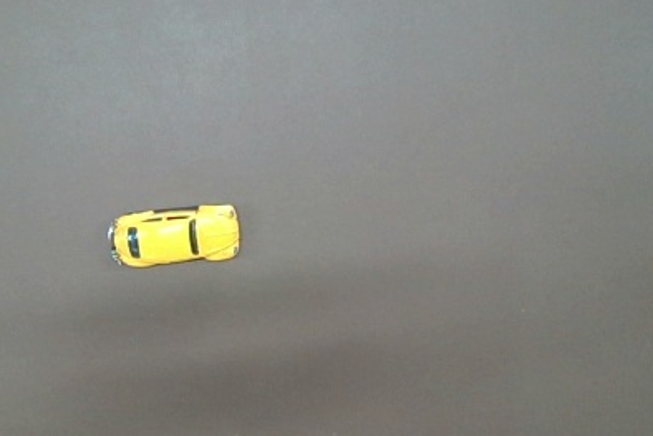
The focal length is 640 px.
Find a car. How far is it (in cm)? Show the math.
Position in the image: (171, 236)
Endpoints: (110, 240), (239, 230)
Size in the image = √((239 − 110)² + (240 − 230)²) = 129 px
Physical size ≈ 10.9 cm
Distance = focal length × physical size / size in the image = 640 × 10.9 / 129 = 54.1 cm
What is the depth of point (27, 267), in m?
0.560
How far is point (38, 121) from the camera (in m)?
0.539
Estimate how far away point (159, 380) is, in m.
0.581
